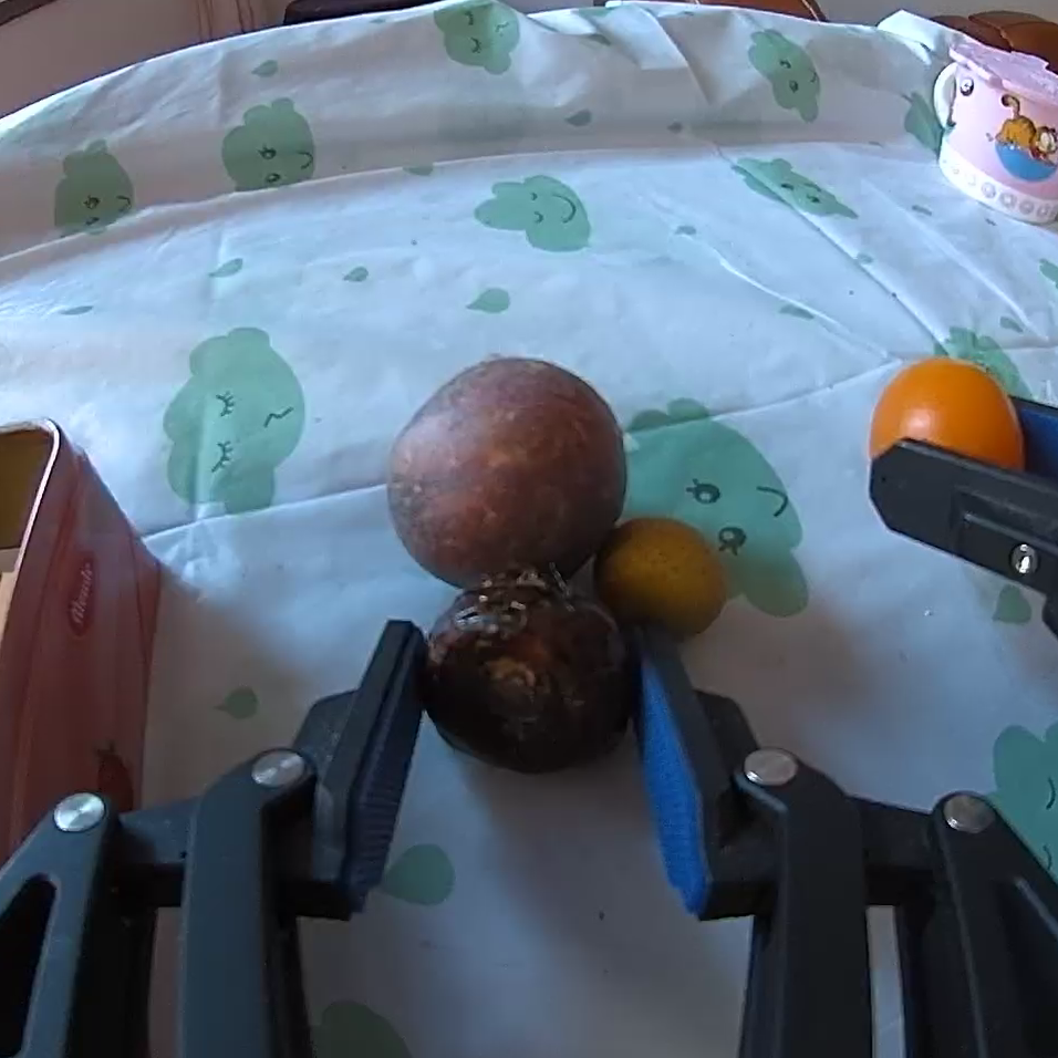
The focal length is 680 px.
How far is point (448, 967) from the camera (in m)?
0.092
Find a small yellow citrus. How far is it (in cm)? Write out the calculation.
Pixel: (660, 576)
Edges: (600, 553), (728, 596)
Apparent span = √((728 - 600)² + (596 - 553)²) = 135 px
Real span ≈ 2.7 cm
Distance from the camera = focal length · real span / apparent span = 680 · 2.7 / 135 = 13.6 cm
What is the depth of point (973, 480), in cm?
9.8
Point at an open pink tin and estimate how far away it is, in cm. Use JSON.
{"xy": [24, 488], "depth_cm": 12.7}
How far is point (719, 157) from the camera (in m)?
0.300
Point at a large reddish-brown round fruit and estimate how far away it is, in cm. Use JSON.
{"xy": [505, 472], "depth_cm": 11.3}
